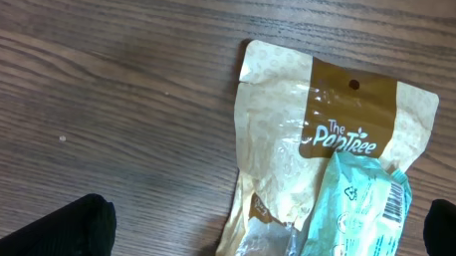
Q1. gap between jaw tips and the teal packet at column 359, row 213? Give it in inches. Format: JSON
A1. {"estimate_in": 4.9}

